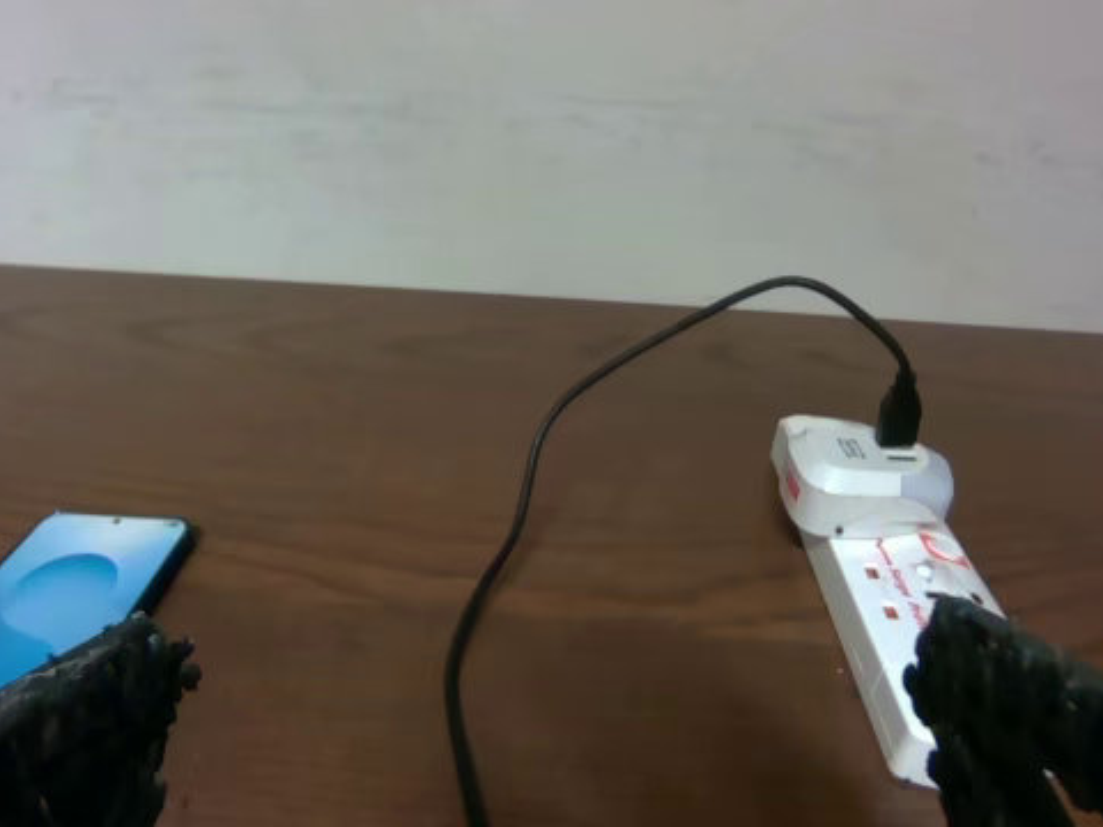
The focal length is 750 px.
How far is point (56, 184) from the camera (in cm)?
60.1
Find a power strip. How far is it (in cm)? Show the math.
Location: (869, 492)
Endpoints: (829, 613), (968, 558)
Size in pixels = √((968 − 829)² + (613 − 558)²) = 149 px
Physical size ≈ 6.7 cm
Depth = focal length × physical size ÷ size in pixels = 750 × 6.7 ÷ 149 = 33.7 cm
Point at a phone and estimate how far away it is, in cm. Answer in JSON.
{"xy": [83, 575], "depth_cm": 32.2}
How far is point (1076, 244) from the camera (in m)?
0.569
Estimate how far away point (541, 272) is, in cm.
61.5
